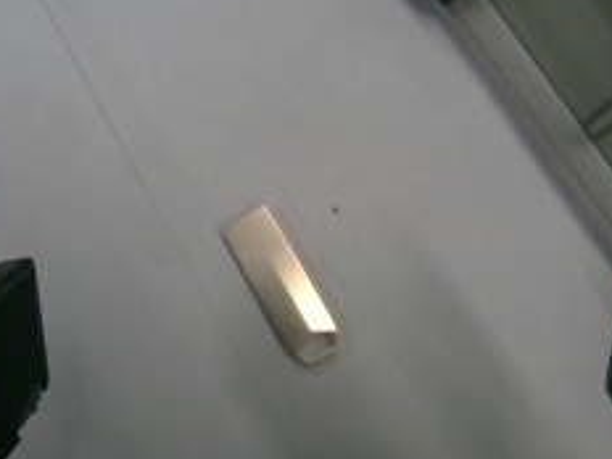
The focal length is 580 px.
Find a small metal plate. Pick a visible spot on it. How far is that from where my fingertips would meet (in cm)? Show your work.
Where the fingertips would meet: at (316, 283), depth: about 11.2 cm
Small metal plate: at (288, 296), depth: about 13.5 cm
Ahead = object depth - fingertip depth = 13.5 - 11.2 = 2.3 cm
Right of the fingertips: about -0.5 cm
Down from the fingertips: about 0.5 cm
Total distance = sqrt(ahead^2 + right^2 + down^2) = sqrt(2.3^2 + (-0.5)^2 + 0.5^2) = 2.4 cm
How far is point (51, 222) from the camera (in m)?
0.14
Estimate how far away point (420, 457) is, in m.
0.13
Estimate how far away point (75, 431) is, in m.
0.13
